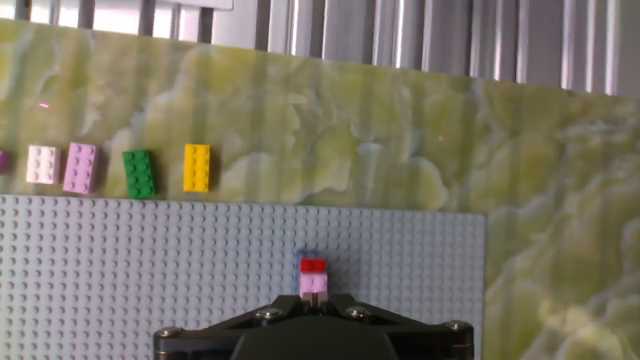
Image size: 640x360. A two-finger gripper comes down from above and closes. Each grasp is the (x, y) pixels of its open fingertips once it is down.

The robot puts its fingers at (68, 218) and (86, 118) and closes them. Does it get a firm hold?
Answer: Yes

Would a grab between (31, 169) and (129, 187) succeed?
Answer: No

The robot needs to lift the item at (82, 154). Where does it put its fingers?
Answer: [[78, 221], [90, 115]]

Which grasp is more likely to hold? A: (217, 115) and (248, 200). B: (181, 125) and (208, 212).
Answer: B

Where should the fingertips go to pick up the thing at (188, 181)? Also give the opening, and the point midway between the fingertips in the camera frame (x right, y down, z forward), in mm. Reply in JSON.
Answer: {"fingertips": [[169, 168], [226, 169]], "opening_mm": 38, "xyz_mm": [-86, -5, 314]}

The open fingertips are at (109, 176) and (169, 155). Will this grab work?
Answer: Yes

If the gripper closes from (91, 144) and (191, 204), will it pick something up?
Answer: No

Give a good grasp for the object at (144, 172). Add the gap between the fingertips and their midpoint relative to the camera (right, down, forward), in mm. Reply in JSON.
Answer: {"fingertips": [[110, 177], [171, 171]], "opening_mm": 39, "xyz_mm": [-123, -1, 308]}

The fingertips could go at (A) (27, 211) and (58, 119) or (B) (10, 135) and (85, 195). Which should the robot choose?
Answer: A

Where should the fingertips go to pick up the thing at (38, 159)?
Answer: [[30, 216], [58, 114]]

